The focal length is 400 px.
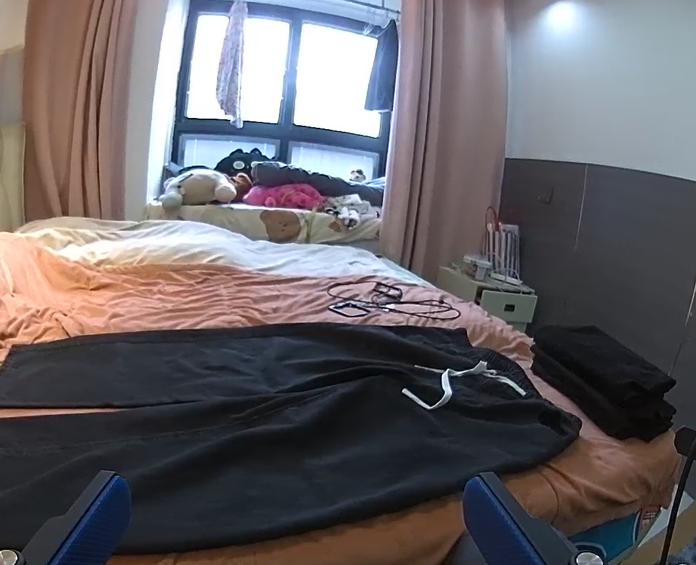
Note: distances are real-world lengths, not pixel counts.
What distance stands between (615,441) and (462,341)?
0.39 m

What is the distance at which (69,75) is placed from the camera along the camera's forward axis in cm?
132.4

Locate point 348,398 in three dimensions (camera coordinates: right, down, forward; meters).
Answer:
(0.001, 0.155, 0.529)

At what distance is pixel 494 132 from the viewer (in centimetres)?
202.0

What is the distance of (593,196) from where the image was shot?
162.4 cm

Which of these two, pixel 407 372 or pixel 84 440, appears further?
pixel 407 372

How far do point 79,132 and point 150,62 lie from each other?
475 millimetres

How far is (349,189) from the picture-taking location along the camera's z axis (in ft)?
7.08

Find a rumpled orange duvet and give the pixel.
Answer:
[171, 301]

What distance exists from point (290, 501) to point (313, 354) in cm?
37.4

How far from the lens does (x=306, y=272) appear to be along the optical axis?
1.34 metres

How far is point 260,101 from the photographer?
2.50 meters

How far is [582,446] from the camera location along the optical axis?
1.659 ft

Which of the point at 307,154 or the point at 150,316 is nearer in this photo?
the point at 150,316

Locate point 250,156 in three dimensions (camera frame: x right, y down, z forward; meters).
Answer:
(-0.572, -0.794, 2.367)

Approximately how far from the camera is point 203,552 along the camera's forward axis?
0.860 feet

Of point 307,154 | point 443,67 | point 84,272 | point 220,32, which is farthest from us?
point 307,154

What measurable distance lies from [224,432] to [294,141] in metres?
2.51
